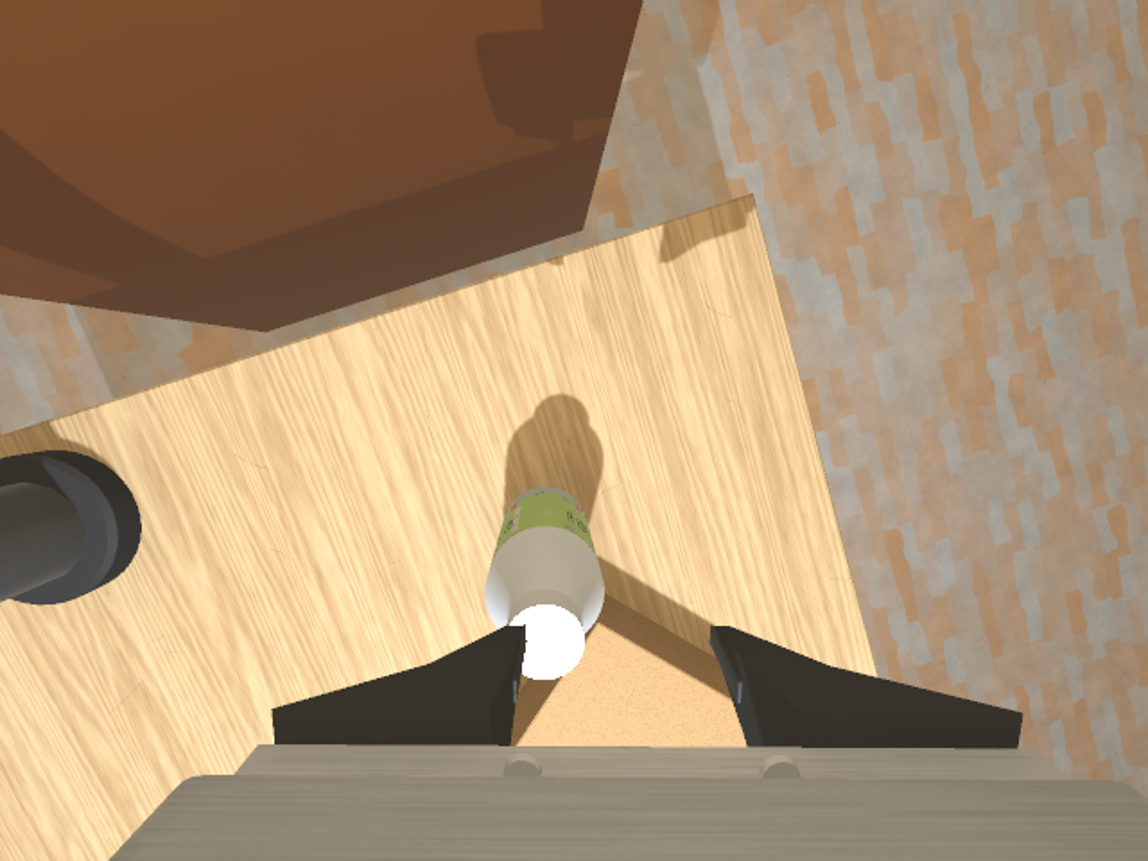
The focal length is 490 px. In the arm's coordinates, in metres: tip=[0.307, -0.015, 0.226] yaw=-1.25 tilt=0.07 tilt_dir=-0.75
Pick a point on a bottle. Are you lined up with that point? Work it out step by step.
Bottle: at (546, 580)
Spot straight below the gripper: (572, 467)
Gap right in the image ≈ -0.016 m
Gap up in the image ≈ -0.024 m
Image right, in the arm's axes = (cos(yaw), sin(yaw)) = (cos(-1.25), sin(-1.25)) = (0.315, -0.949)
Image up, in the arm's axes = (-sin(yaw), cos(yaw)) = (0.949, 0.315)
Move = gap right × image right + gap up × image up = -0.016 × (0.315, -0.949) + (-0.024) × (0.949, 0.315) = (-0.028, 0.008) m
Target = tip + move = (0.307, -0.015) + (-0.028, 0.008) = (0.279, -0.007) m
Length of the move = √((-0.028)² + 0.008²) = 0.029 m
Lined up (within 0.02 m)? 0.029 ≥ 0.02, so no
